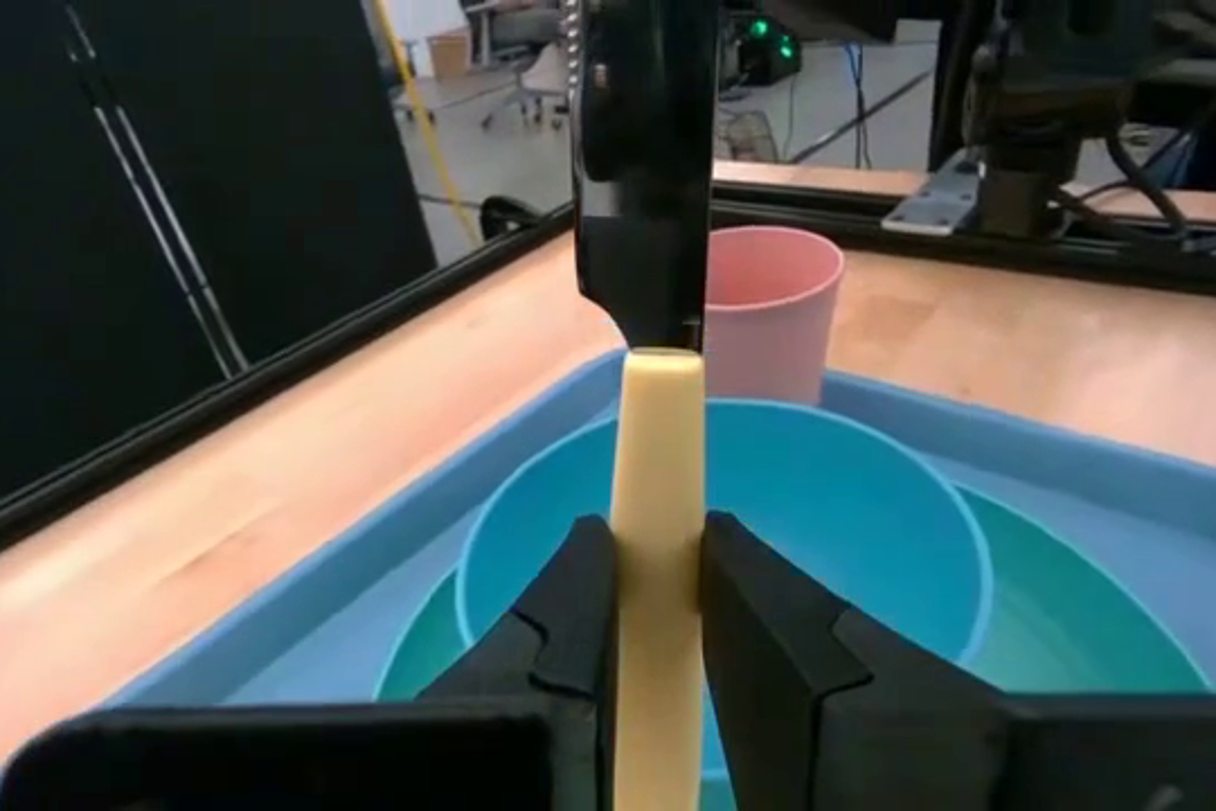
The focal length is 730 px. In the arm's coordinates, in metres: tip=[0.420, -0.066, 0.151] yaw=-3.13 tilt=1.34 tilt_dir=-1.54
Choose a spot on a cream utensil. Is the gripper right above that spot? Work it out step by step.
Cream utensil: pixel (658, 566)
Going straight down, the gripper lands at: (647, 540)
Gap right in the picture ≈ 0.001 m
Gap up in the picture ≈ -0.010 m
Picture right, in the arm's axes = (cos(yaw), sin(yaw)) = (cos(-3.13), sin(-3.13)) = (-1.000, -0.012)
Picture up, in the arm's axes = (-sin(yaw), cos(yaw)) = (0.012, -1.000)
Move = gap right · picture right + gap up · picture up = 0.001 · (-1.000, -0.012) + (-0.010) · (0.012, -1.000) = (-0.001, 0.010) m
Goal = tip + move = (0.420, -0.066) + (-0.001, 0.010) = (0.419, -0.056) m
Length of the move = √((-0.001)² + 0.010²) = 0.010 m
Lined up (within 0.02 m)? 0.010 < 0.02, so yes
